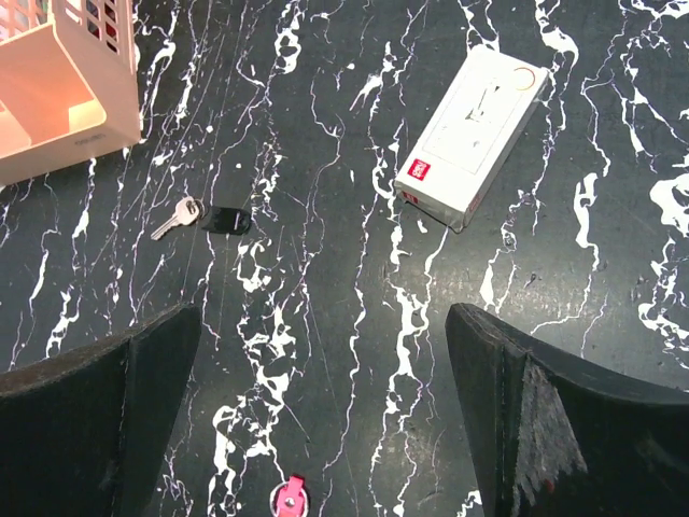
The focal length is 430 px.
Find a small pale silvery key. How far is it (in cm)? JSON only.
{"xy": [187, 212], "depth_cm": 36.8}
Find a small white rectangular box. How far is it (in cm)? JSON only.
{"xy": [465, 144], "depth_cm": 28.0}
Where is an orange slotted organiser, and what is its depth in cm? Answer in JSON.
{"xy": [92, 53], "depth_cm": 35.5}
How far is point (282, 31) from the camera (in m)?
0.373
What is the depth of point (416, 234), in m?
0.316
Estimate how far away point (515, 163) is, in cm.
30.5
